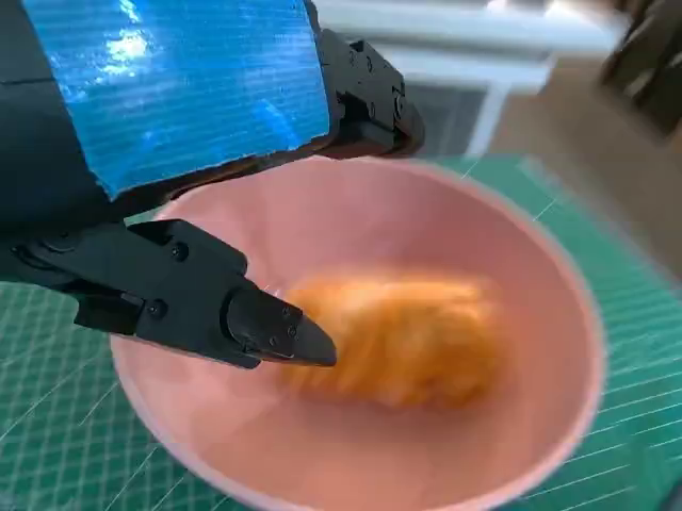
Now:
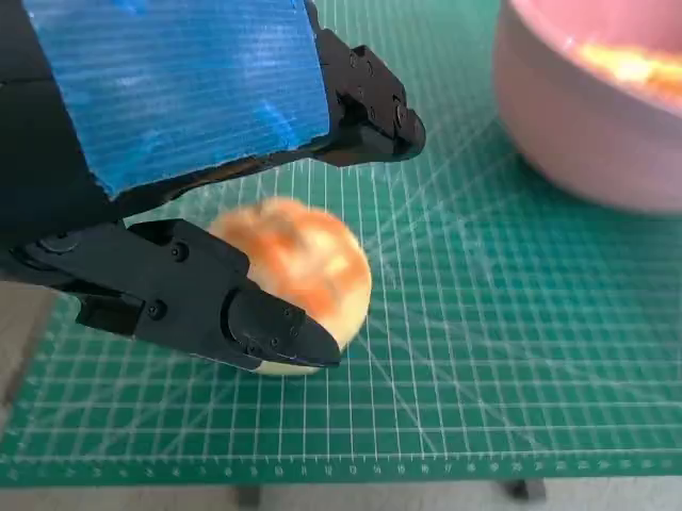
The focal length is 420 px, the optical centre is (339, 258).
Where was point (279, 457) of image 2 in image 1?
out of view
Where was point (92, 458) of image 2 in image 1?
out of view
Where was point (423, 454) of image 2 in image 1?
out of view
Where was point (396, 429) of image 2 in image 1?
out of view
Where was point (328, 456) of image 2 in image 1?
out of view
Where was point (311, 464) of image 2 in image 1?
out of view
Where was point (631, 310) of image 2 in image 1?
out of view
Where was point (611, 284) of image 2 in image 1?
out of view
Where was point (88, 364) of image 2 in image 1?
out of view
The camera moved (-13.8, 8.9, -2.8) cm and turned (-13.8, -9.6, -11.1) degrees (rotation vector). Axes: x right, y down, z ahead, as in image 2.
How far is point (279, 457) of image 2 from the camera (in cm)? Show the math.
Match in image 1: out of view, so can't triangulate
Estimated depth ≈ 16.0 cm
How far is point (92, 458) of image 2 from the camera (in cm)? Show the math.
Match in image 1: out of view, so can't triangulate
Estimated depth ≈ 15.3 cm
